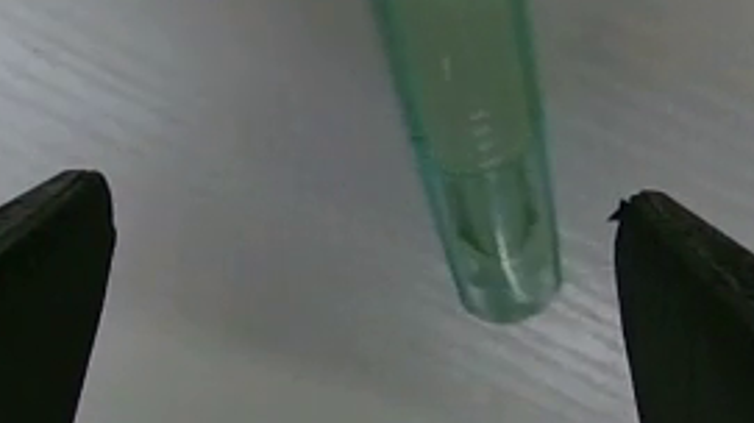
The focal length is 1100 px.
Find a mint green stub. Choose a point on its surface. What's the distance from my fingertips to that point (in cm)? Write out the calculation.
Where the fingertips would meet: pixel (356, 202), depth ~ 14.9 cm
Mint green stub: pixel (463, 101), depth ~ 19.8 cm
Forward = object depth - fingertip depth = 19.8 - 14.9 = 4.9 cm
Right of the fingertips ~ 1.7 cm
Down from the fingertips ~ -1.3 cm
Total distance = sqrt(forward**2 + right**2 + down**2) = sqrt(4.9**2 + 1.7**2 + (-1.3)**2) = 5.3 cm
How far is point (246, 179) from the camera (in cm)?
21.1
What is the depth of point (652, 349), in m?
0.125
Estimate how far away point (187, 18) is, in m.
0.199
